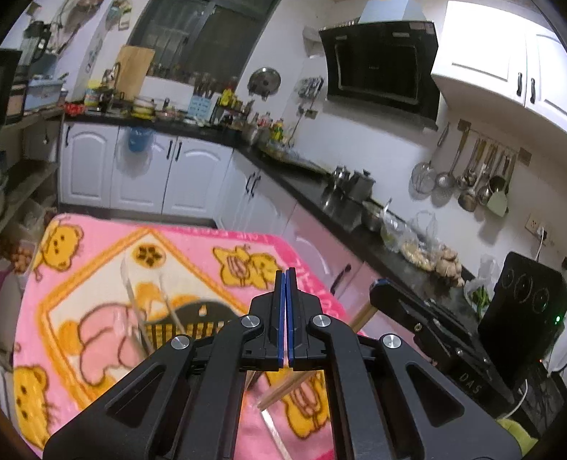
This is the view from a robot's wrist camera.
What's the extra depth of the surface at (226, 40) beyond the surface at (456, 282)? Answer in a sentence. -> It's 85.2 cm deeper.
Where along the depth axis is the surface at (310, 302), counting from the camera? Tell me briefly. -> Estimated at 9.2 cm.
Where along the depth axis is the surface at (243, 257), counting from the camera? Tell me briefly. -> 64.1 cm from the camera.
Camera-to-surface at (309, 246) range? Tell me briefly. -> Somewhere near 82.9 cm.
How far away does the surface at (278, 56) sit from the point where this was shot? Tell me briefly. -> Maybe 163.4 cm.
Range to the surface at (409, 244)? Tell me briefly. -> 66.4 cm from the camera.
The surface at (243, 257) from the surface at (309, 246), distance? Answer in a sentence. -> I get 28.5 cm.
